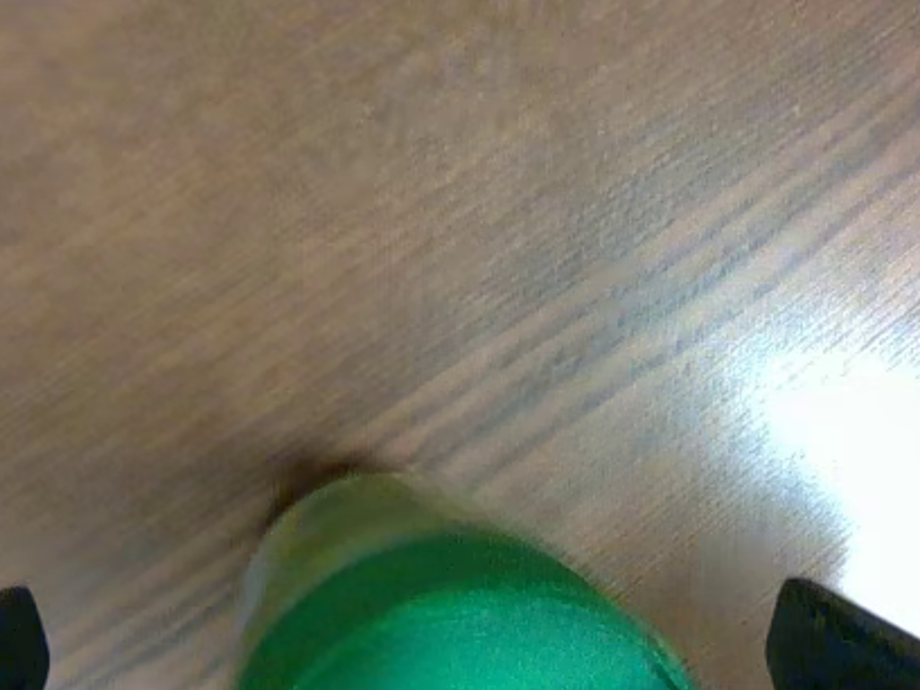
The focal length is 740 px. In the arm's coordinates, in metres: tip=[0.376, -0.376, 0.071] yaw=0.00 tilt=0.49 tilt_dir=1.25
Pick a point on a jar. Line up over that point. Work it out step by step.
Jar: pixel (456, 657)
Spot straight below the gripper: (406, 623)
Error right in the image ≈ 0.005 m
Error up in the image ≈ -0.002 m
Image right, in the arm's axes = (cos(yaw), sin(yaw)) = (cos(0.00), sin(0.00)) = (1.000, 0.000)
Image up, in the arm's axes = (-sin(yaw), cos(yaw)) = (0.000, 1.000)
Move = error right × image right + error up × image up = 0.005 × (1.000, 0.000) + (-0.002) × (0.000, 1.000) = (0.005, -0.002) m
Goal = tip + move = (0.376, -0.376) + (0.005, -0.002) = (0.381, -0.378) m
Length of the move = √(0.005² + (-0.002)²) = 0.005 m
Lined up before moving (within 0.02 m)? 0.005 < 0.02, so yes
